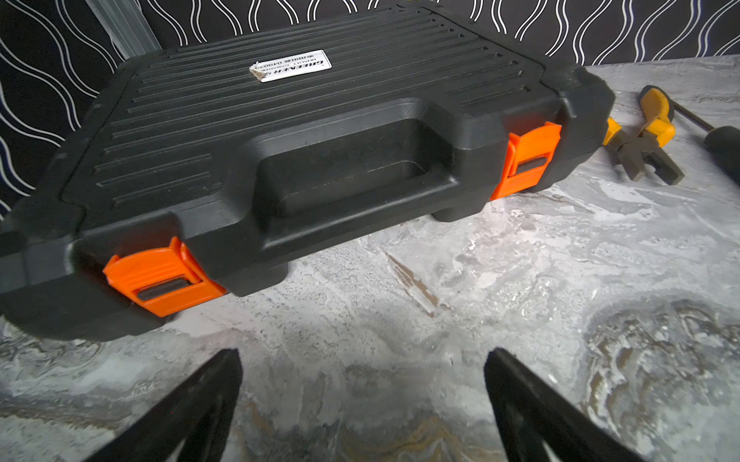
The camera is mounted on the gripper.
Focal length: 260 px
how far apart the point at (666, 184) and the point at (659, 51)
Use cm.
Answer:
Somewhere around 29.8 centimeters.
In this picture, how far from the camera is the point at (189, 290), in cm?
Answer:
Estimated at 13.9 centimeters.
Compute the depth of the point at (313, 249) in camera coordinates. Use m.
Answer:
The depth is 0.149 meters.
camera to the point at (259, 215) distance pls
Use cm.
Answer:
Somewhere near 13.5 centimeters.
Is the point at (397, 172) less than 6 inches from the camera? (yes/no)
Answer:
No
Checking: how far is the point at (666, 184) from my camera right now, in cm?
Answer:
About 20.6 centimeters from the camera.
